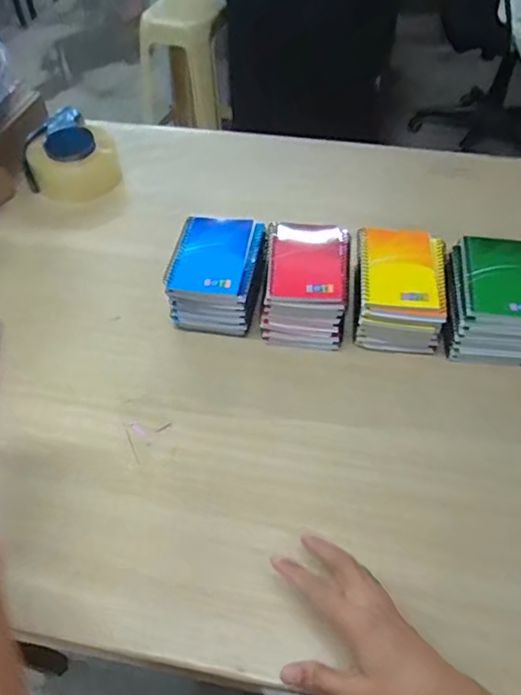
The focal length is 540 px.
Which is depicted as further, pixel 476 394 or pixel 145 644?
pixel 476 394

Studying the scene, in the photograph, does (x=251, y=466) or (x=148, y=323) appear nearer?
(x=251, y=466)

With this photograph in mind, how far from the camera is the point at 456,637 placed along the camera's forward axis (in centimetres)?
43.6

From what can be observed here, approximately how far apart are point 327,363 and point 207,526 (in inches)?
9.86

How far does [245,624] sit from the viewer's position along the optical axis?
1.435ft

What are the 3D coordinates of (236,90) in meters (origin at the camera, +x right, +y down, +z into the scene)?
(-0.110, -1.123, 2.513)

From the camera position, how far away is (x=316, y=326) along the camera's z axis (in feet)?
2.070

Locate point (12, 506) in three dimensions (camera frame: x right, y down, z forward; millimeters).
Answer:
(-239, 154, 501)

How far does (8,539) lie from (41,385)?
18.7cm

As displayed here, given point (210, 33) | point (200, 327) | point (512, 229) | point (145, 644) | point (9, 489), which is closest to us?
point (145, 644)

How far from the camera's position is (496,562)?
47.6cm

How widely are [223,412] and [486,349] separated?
1.006 feet

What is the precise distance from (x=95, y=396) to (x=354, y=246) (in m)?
0.354

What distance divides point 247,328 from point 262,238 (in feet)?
0.366

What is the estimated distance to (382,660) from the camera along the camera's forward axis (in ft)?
1.149

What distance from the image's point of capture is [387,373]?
65.3 centimetres

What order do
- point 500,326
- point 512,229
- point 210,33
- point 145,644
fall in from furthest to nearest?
1. point 210,33
2. point 512,229
3. point 500,326
4. point 145,644

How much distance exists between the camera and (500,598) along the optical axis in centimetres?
45.4

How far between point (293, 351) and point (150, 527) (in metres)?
0.265

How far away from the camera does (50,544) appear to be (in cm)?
48.1

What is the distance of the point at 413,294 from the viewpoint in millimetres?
608

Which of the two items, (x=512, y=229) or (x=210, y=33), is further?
(x=210, y=33)

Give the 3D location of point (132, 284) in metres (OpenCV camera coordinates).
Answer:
(-0.174, -0.082, 0.736)
